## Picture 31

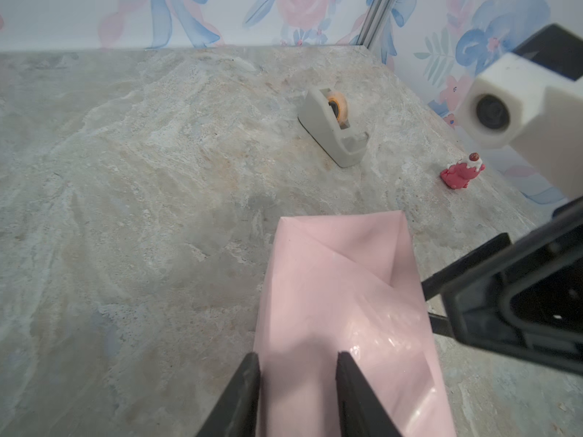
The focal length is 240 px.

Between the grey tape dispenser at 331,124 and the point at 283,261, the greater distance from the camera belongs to the grey tape dispenser at 331,124.
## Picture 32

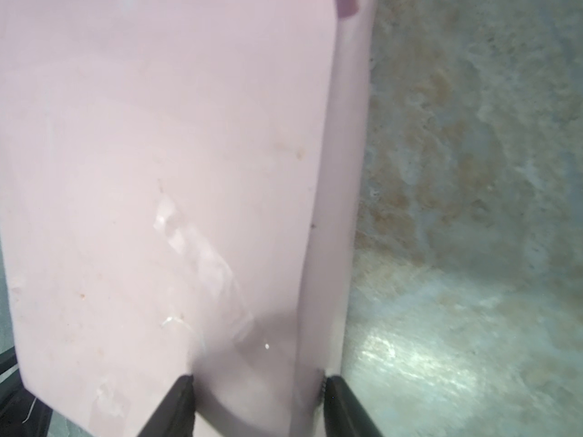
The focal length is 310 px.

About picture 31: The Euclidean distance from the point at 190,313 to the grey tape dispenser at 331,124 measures 28.9 cm.
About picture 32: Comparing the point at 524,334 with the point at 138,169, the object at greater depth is the point at 524,334.
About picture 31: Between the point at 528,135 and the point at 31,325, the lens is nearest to the point at 528,135.
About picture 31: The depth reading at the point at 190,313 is 21.6 cm.
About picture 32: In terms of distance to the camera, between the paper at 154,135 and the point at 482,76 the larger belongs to the point at 482,76.
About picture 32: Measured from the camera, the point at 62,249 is 9.9 cm away.
